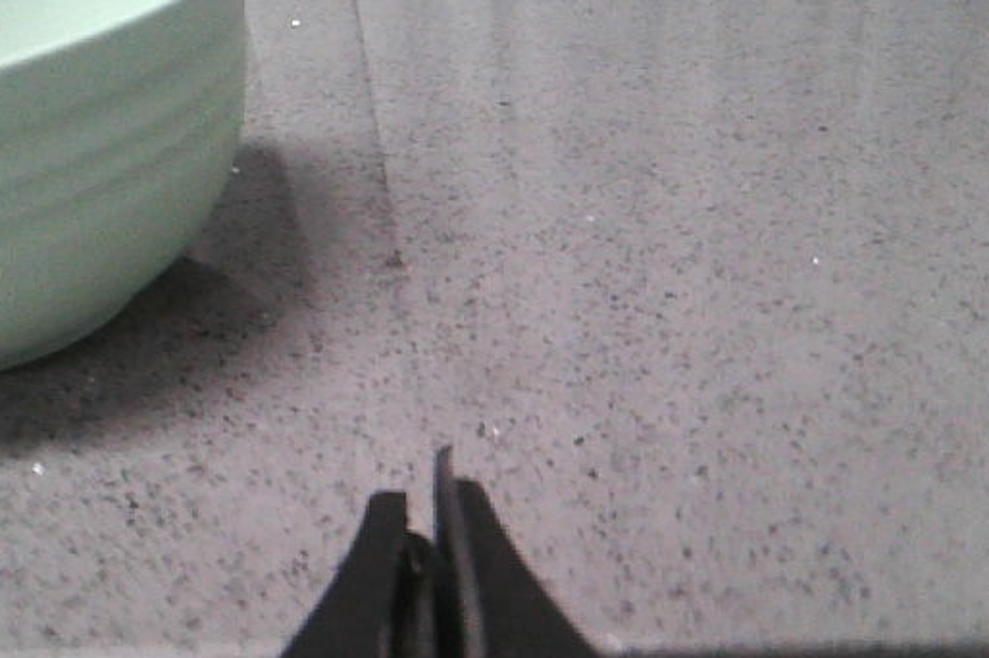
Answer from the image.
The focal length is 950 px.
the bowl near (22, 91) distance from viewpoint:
19.7 centimeters
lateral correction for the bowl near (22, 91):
left
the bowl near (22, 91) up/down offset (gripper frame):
up by 4.2 centimeters
